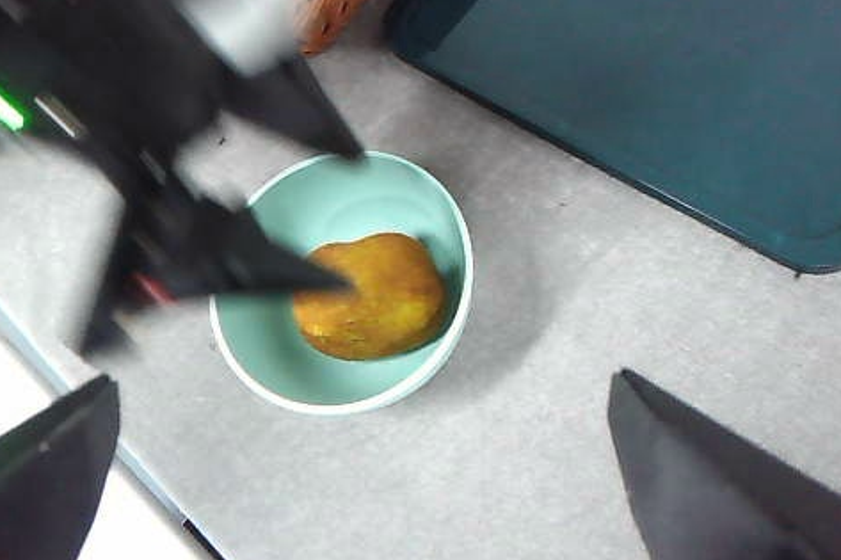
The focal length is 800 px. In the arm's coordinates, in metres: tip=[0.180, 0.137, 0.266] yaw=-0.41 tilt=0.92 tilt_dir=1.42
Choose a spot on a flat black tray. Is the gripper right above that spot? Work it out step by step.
Flat black tray: at (671, 50)
Going straight down, the gripper lands at: (554, 557)
Error right in the picture ~ 0.083 m
Error up in the picture ~ 0.229 m
Picture right, in the arm's axes = (cos(yaw), sin(yaw)) = (cos(-0.41), sin(-0.41)) = (0.917, -0.399)
Picture up, in the arm's axes = (-sin(yaw), cos(yaw)) = (0.399, 0.917)
Move = error right * picture right + error up * picture up = 0.083 * (0.917, -0.399) + 0.229 * (0.399, 0.917) = (0.167, 0.177) m
New position = tip + move = (0.180, 0.137) + (0.167, 0.177) = (0.347, 0.314) m
Length of the move = sqrt(0.167**2 + 0.177**2) = 0.243 m
Lined up (within 0.02 m)? 0.243 >= 0.02, so no
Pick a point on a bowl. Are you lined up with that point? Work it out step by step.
Bowl: at (264, 358)
Going straight down, the gripper lands at: (554, 557)
Error right in the picture ~ -0.115 m
Error up in the picture ~ 0.080 m
Picture right, in the arm's axes = (cos(yaw), sin(yaw)) = (cos(-0.41), sin(-0.41)) = (0.917, -0.399)
Picture up, in the arm's axes = (-sin(yaw), cos(yaw)) = (0.399, 0.917)
Move = error right * picture right + error up * picture up = -0.115 * (0.917, -0.399) + 0.080 * (0.399, 0.917) = (-0.074, 0.119) m
New position = tip + move = (0.180, 0.137) + (-0.074, 0.119) = (0.106, 0.256) m
Length of the move = sqrt((-0.074)**2 + 0.119**2) = 0.140 m
Lined up (within 0.02 m)? 0.140 >= 0.02, so no
